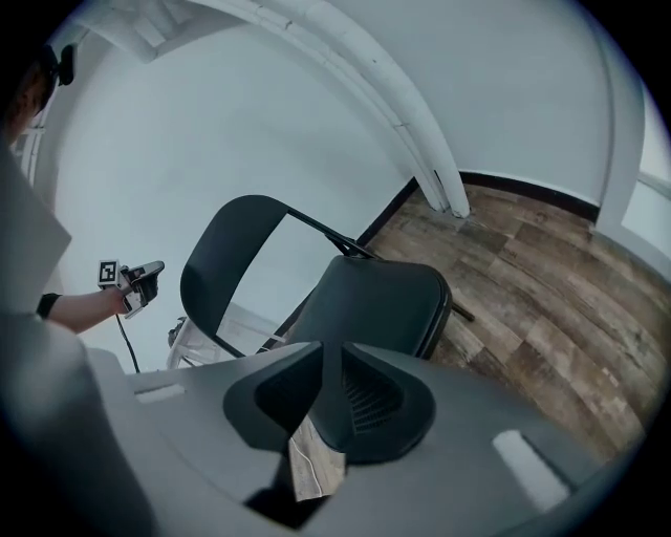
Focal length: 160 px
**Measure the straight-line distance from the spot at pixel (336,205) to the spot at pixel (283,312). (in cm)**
The distance from the spot at pixel (336,205) to the spot at pixel (283,312) is 92.0 cm.

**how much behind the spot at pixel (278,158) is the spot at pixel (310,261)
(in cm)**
The spot at pixel (310,261) sits deeper in the scene than the spot at pixel (278,158), by 35.3 cm.

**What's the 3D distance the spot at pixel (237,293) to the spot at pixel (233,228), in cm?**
From the spot at pixel (237,293) to the spot at pixel (233,228) it is 82.1 cm.

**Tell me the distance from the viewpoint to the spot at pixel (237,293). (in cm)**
The photo places the spot at pixel (237,293) at a depth of 105.6 cm.

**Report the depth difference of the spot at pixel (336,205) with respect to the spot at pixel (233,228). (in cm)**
Relative to the spot at pixel (233,228), the spot at pixel (336,205) is further back by 54.6 cm.

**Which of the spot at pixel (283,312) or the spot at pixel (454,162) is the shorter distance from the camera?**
The spot at pixel (283,312) and the spot at pixel (454,162) differ in depth, and the closer of them is the spot at pixel (454,162).

